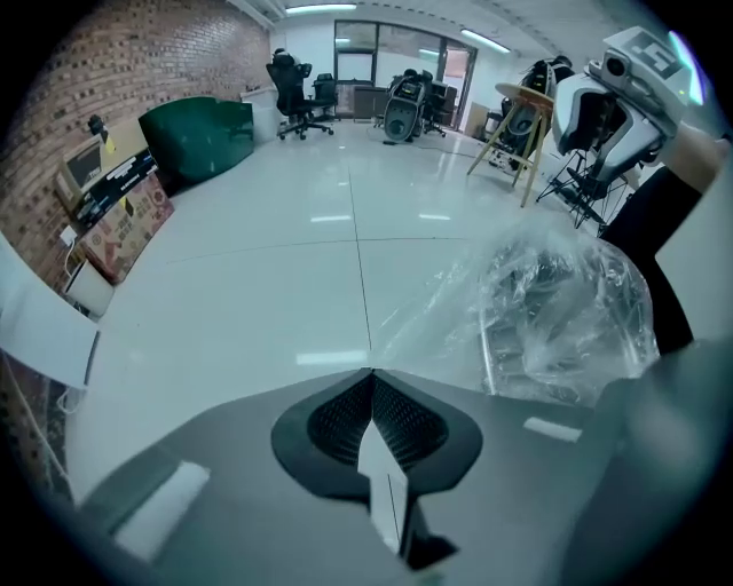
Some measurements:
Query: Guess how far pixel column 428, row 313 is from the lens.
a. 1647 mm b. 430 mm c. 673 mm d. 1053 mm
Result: b. 430 mm
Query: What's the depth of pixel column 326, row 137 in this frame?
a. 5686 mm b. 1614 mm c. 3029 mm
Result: b. 1614 mm
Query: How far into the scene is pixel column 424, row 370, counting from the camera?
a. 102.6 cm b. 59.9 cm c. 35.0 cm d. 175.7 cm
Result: c. 35.0 cm
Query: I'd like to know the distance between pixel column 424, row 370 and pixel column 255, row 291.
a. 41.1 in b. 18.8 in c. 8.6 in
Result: b. 18.8 in
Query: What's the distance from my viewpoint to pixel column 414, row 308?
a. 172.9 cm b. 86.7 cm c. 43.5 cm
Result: c. 43.5 cm
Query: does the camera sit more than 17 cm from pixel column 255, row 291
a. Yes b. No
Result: a. Yes
